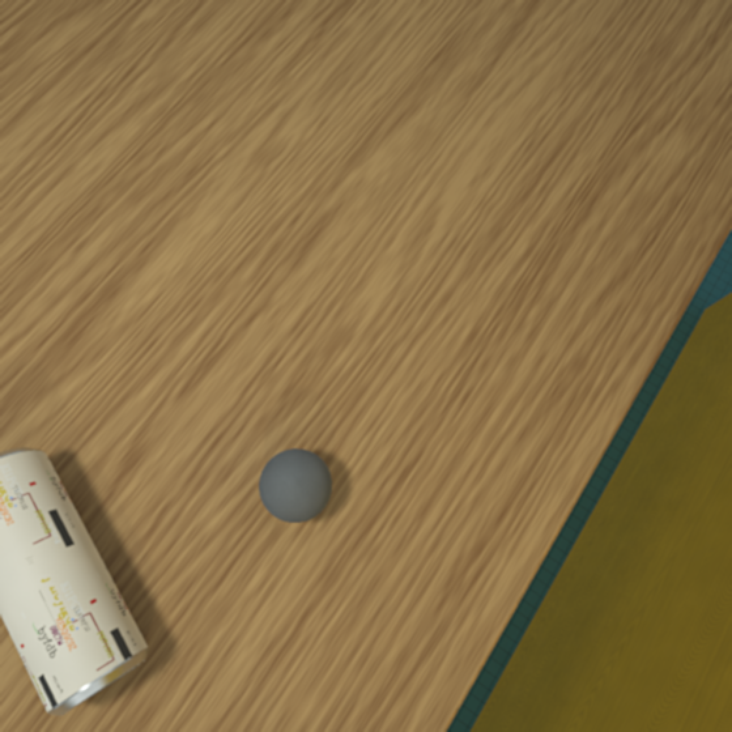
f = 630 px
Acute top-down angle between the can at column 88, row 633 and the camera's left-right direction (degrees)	57
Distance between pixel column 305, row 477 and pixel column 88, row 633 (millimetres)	131
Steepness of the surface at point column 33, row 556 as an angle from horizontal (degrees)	15
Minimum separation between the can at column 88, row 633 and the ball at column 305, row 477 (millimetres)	90
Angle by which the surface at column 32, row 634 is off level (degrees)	22
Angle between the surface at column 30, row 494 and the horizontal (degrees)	40
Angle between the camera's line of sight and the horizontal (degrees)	73
